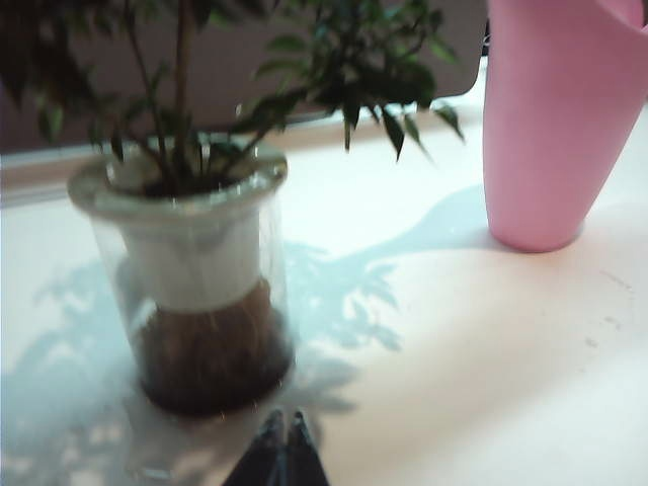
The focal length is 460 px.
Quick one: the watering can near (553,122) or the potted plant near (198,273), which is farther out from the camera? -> the watering can
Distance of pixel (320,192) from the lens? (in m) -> approximately 0.544 m
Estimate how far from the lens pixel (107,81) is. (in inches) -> approximately 23.9 in
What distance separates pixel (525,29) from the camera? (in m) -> approximately 0.316 m
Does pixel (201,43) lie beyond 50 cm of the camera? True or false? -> true
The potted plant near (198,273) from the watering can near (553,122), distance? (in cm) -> approximately 28.1 cm
